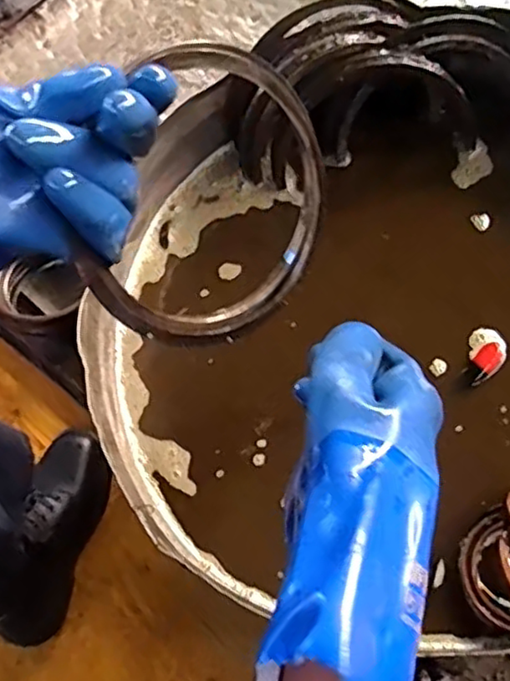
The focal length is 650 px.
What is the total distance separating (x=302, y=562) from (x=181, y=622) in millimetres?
542

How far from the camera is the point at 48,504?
761 millimetres

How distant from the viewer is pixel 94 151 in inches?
13.31

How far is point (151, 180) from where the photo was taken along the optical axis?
2.009ft

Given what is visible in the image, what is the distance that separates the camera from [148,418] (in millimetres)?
550

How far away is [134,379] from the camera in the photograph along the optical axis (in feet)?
1.877

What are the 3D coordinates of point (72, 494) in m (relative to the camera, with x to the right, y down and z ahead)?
(-0.217, 0.183, 0.782)

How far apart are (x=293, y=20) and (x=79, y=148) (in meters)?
0.329

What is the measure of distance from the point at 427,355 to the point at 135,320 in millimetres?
272

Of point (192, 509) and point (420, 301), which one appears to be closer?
point (192, 509)

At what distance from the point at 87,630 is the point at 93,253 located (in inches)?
22.50

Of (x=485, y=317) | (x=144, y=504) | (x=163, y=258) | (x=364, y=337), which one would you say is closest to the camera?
(x=364, y=337)

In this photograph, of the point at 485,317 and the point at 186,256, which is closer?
the point at 485,317

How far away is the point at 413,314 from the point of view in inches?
22.27

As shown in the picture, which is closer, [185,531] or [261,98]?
[185,531]

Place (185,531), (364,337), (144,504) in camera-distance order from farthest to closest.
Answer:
(185,531), (144,504), (364,337)

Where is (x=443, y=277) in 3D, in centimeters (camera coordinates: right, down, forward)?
(17.2, -5.8, 58.2)

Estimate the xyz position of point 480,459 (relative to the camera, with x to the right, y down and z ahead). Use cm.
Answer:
(17.9, 9.5, 50.1)

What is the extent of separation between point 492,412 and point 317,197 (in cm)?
23.4

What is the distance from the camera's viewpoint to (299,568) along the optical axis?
0.275m

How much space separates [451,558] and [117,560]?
1.522 feet

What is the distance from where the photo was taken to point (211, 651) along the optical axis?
0.737 m

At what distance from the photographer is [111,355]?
56.9 centimetres
